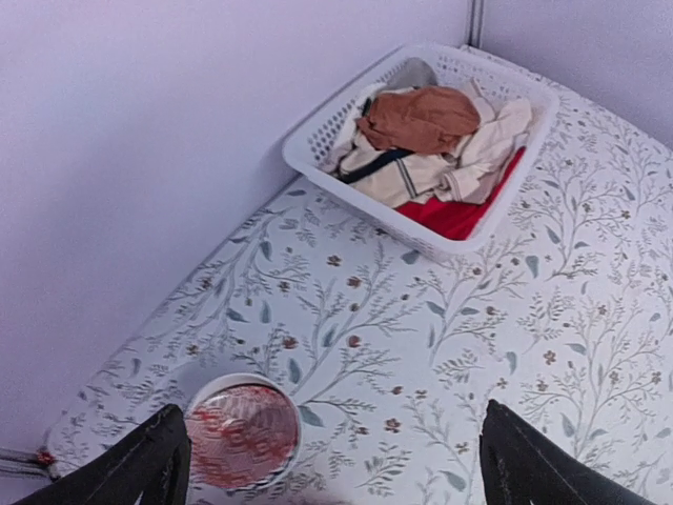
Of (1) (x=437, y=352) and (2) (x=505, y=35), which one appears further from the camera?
(2) (x=505, y=35)

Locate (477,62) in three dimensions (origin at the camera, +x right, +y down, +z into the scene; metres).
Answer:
(0.224, -0.287, 0.477)

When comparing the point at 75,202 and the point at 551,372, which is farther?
the point at 551,372

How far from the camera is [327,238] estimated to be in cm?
47.1

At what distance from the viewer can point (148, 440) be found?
0.071 metres

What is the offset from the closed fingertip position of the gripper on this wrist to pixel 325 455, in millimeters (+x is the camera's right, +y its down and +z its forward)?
(-9, 167, 241)

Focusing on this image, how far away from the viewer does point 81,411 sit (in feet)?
1.244

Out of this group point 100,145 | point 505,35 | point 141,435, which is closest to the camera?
point 141,435

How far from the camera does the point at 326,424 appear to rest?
35.2cm

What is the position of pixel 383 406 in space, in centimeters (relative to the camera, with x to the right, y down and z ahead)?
(5.3, 17.0, 35.5)

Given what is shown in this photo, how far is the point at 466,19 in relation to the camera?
2.165 feet

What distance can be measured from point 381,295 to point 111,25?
40.0 centimetres

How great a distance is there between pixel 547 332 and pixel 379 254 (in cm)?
23.2

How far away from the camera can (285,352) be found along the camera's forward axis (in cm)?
40.0

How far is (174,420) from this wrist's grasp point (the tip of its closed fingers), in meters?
0.046

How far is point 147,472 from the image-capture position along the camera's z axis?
0.224 feet

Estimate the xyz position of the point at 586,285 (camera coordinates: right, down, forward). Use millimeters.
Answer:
(327, 49, 384)

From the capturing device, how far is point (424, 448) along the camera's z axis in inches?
12.79

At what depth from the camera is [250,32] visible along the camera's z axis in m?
0.338

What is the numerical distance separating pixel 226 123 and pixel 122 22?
0.572ft

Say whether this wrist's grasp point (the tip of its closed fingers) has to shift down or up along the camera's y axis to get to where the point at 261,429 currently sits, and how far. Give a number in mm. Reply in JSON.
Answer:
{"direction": "down", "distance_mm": 136}

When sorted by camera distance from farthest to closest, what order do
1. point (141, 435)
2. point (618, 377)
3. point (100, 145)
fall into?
point (618, 377) → point (100, 145) → point (141, 435)

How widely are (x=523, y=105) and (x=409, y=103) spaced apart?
168mm

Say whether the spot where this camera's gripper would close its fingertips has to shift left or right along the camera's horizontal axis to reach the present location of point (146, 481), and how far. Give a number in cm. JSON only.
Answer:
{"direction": "left", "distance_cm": 4.8}

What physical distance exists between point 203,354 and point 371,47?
50.1cm

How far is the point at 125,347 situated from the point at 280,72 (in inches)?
16.44

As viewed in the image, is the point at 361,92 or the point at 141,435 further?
the point at 361,92
